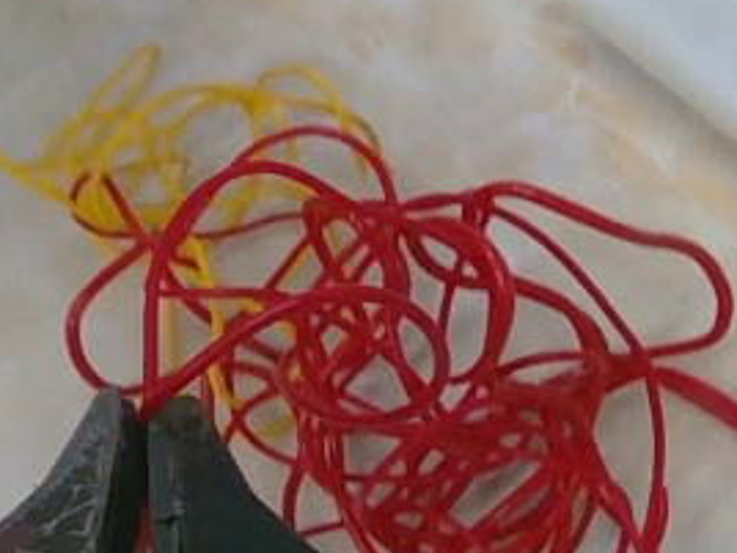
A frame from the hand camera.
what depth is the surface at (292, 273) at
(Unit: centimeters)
25.9 centimeters

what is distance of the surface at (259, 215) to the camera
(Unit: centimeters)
26.5 centimeters

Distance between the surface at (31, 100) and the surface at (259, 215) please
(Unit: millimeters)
67 millimeters

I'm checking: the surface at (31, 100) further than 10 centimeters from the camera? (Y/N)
Y

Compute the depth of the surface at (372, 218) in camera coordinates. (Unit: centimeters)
25.5 centimeters

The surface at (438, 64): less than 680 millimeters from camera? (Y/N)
Y

